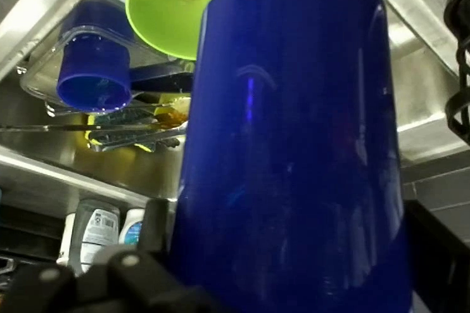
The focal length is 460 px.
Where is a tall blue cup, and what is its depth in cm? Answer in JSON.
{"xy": [289, 242], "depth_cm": 12.2}
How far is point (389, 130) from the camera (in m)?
0.141
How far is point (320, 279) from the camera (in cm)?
11.9
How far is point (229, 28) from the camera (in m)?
0.152
